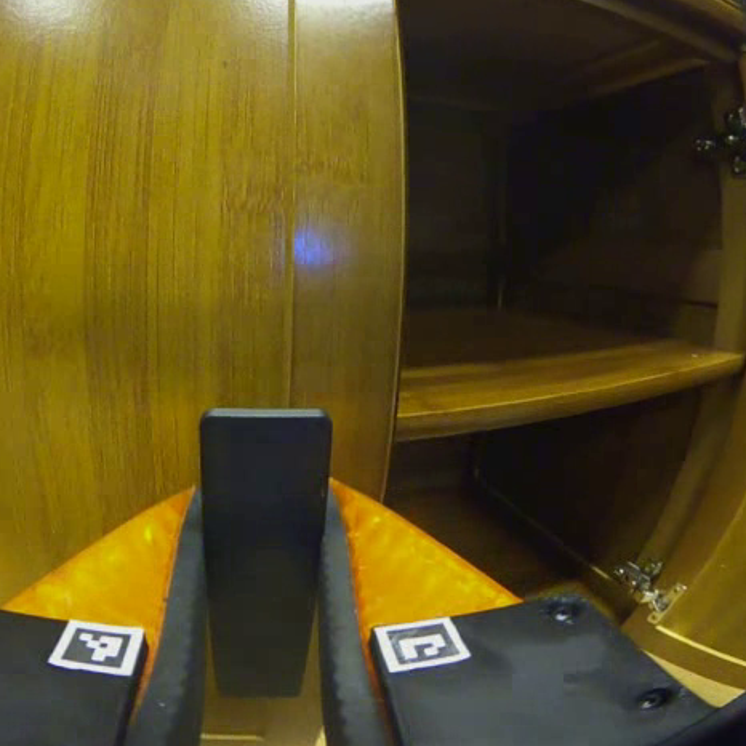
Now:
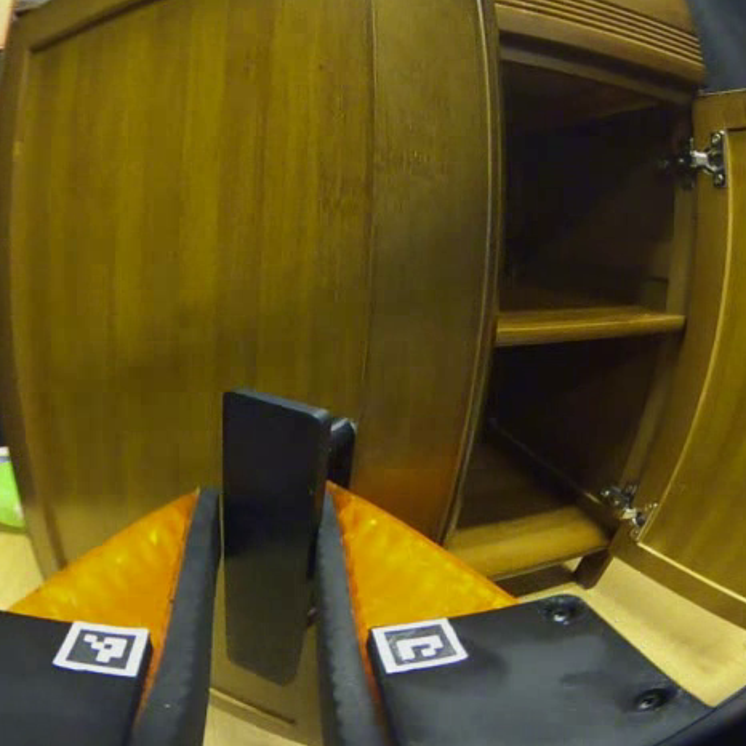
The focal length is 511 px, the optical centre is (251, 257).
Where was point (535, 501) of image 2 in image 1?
[526, 571]
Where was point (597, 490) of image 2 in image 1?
[610, 567]
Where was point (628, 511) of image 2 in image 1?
[647, 593]
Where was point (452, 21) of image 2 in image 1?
moved
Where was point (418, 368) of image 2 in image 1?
moved
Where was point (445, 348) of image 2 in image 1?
moved
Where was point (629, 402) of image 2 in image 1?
[658, 466]
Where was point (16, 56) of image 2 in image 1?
out of view
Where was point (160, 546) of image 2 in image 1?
on the gripper
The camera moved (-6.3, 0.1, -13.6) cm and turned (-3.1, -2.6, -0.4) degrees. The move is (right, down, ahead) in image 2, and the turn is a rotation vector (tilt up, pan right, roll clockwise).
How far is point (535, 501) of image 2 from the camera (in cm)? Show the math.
In image 1: (526, 571)
Lens distortion: too large to triangulate
Depth: about 46.5 cm
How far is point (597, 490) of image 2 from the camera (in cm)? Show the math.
In image 1: (610, 567)
Lens distortion: too large to triangulate
Depth: about 41.5 cm
